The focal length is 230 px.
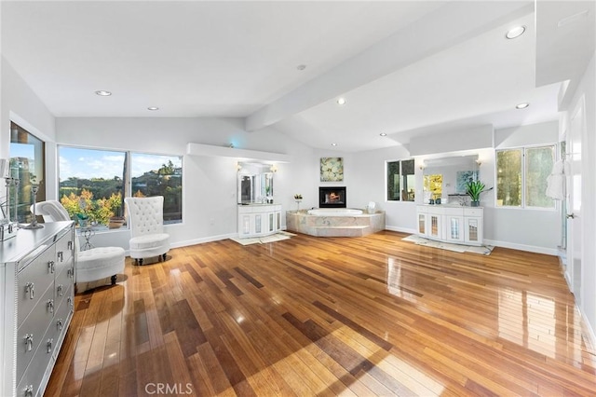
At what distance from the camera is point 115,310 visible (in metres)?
2.62

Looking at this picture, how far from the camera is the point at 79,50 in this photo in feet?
7.32

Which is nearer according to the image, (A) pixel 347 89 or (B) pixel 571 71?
(B) pixel 571 71

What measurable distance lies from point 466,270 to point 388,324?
2367mm

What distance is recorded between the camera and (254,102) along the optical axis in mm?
4840

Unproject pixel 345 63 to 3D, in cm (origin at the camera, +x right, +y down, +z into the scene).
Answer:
(68, -193, 330)

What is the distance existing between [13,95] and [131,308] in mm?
2622

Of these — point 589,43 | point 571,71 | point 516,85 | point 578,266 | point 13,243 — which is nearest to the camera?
point 13,243

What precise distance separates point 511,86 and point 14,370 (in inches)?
227

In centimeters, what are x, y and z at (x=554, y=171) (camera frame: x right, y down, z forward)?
(365, -38, 327)

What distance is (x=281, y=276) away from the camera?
361 cm

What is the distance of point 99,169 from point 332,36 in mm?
4926

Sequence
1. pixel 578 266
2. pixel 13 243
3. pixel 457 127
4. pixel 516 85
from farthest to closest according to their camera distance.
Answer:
1. pixel 457 127
2. pixel 516 85
3. pixel 578 266
4. pixel 13 243

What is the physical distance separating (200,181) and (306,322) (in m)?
4.57

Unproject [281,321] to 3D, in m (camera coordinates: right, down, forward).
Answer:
(-0.17, 1.28, 2.38)

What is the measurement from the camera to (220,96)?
417cm

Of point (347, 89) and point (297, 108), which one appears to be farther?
point (297, 108)

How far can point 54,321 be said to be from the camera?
1814mm

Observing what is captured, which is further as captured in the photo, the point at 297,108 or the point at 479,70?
the point at 297,108

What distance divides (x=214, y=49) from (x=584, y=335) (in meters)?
4.69

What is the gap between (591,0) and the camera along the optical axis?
1.39 meters

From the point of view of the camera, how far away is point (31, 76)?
2607mm

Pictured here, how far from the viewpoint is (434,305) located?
2686mm
